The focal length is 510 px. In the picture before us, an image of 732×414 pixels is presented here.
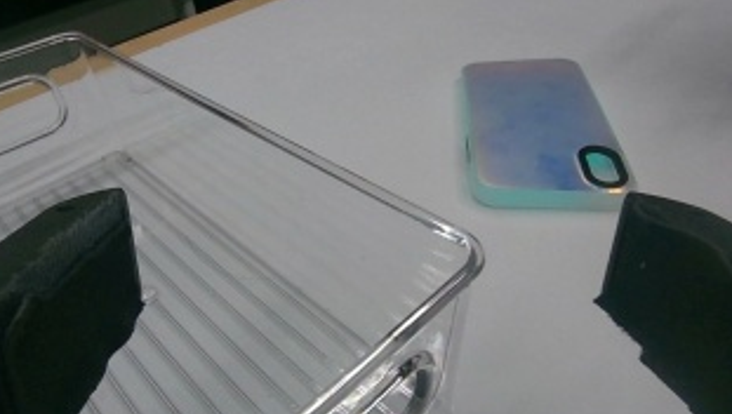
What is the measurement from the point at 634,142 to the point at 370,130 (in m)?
0.146

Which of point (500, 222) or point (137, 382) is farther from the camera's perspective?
point (500, 222)

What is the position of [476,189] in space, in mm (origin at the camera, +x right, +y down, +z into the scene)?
(53, -8, 253)

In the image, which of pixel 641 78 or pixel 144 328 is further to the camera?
pixel 641 78

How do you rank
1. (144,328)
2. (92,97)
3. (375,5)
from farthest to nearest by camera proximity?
(375,5) > (92,97) > (144,328)

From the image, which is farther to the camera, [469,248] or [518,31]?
[518,31]

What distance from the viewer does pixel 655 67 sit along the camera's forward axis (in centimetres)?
36.2

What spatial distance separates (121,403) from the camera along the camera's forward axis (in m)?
0.170

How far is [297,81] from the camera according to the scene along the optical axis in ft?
1.226

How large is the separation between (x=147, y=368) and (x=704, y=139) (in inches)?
11.83

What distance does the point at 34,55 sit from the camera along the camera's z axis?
246mm

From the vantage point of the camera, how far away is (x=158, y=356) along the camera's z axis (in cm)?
18.5

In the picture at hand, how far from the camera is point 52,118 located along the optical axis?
25.8 centimetres

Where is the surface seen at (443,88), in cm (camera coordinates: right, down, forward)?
(5.2, -8.0, 35.3)

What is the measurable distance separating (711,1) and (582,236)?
349mm

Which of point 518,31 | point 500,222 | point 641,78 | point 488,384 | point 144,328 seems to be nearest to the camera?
point 488,384

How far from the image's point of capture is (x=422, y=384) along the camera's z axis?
0.129 meters

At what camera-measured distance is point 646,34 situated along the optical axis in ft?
1.336

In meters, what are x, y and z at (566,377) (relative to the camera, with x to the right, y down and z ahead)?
(0.068, 0.058, 0.175)

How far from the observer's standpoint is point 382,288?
0.210 m

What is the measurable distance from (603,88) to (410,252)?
20.1 centimetres

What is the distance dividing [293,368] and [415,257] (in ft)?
0.243

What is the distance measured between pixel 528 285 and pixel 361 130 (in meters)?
0.147
